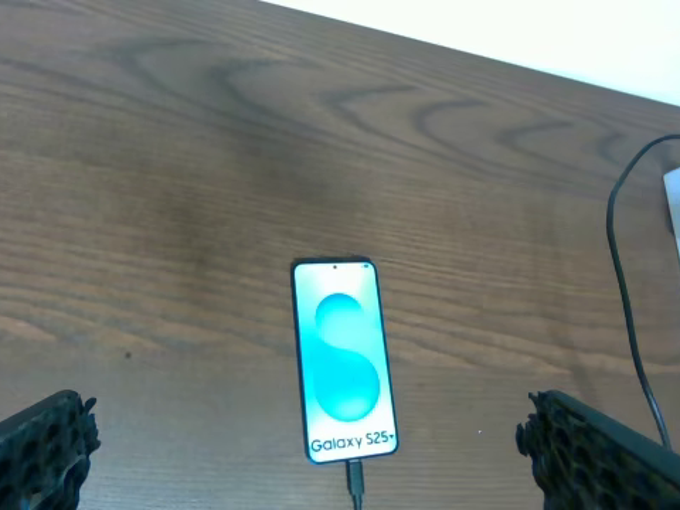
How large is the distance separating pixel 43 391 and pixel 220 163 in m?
0.220

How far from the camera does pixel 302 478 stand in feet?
1.125

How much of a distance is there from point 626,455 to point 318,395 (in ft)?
0.988

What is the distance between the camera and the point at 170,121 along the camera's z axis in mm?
387

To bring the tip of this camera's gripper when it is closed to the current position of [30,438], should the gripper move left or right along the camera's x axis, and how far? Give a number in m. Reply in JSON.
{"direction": "left", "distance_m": 0.045}

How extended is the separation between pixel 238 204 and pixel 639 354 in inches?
16.82

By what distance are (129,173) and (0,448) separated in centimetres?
33.2

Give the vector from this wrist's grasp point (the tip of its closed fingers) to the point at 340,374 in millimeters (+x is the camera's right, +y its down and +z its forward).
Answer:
(8, 61, 271)

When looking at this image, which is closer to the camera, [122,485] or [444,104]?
[122,485]

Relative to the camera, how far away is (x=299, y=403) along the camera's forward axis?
35.8 centimetres

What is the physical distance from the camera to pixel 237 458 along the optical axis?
331 mm

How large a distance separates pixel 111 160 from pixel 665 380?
1.865ft

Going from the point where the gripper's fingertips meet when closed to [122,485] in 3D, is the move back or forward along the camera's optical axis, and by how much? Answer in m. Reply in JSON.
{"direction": "forward", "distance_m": 0.207}

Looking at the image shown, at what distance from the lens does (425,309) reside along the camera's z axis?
41.9 centimetres

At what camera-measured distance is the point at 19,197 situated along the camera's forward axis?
0.329 meters

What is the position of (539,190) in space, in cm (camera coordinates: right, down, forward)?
(21.1, -6.9, 50.7)

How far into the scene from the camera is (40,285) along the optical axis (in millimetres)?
318

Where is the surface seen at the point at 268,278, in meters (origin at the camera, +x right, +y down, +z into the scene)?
(-0.060, 0.019, 0.378)

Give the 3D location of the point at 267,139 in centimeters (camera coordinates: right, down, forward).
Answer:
(-6.7, -10.5, 41.4)

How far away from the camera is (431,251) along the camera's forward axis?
439 millimetres

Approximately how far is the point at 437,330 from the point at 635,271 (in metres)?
0.260

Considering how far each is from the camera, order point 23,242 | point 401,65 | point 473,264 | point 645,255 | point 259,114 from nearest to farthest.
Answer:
point 23,242
point 259,114
point 473,264
point 401,65
point 645,255

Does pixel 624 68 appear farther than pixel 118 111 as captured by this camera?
Yes

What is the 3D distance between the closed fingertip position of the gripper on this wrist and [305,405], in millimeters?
271

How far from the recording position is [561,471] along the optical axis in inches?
3.39

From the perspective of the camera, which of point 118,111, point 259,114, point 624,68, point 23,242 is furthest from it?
point 624,68

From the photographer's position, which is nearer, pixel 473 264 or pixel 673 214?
pixel 473 264
